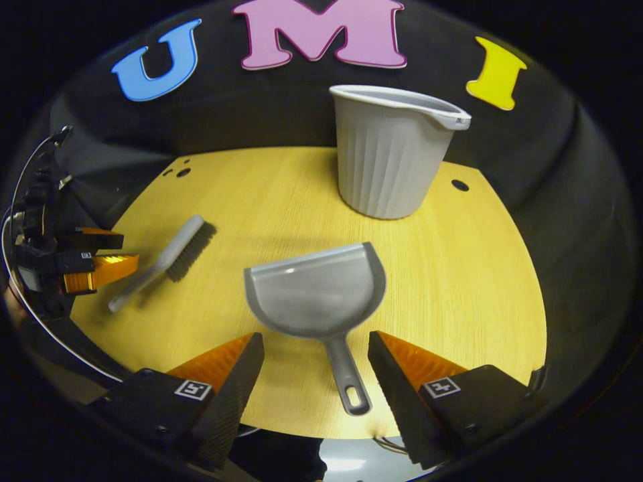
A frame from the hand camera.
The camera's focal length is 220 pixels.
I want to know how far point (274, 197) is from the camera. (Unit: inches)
17.3
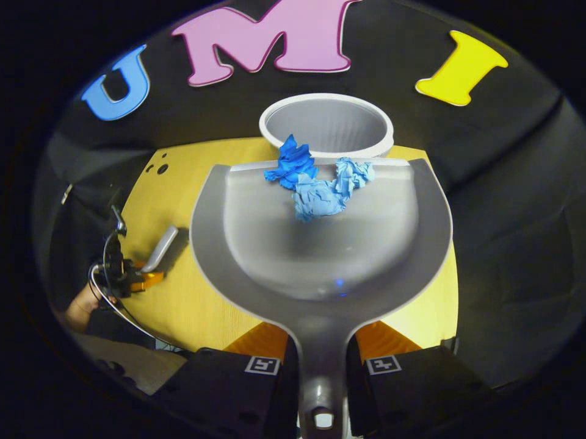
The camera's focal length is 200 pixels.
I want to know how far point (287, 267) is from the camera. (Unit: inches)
6.0
